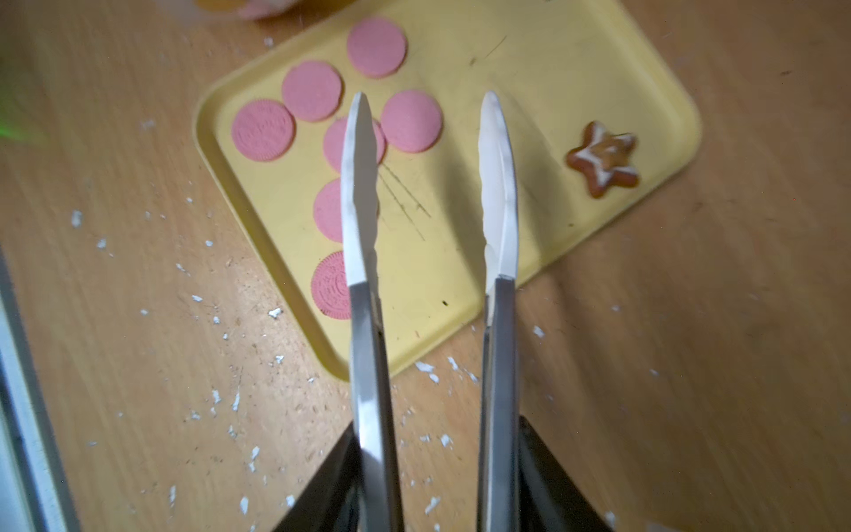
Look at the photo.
The left/right gap between the gripper fingers and the yellow tray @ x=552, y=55 measures 8.9 cm right.
Aligning the TCP with the star biscuit requires a shift to the right.
Depth-wise, along the approach, the yellow tray lies in front of the fingers by 20.4 cm.
For pointing at the star biscuit, the required shift in the wrist image is up.
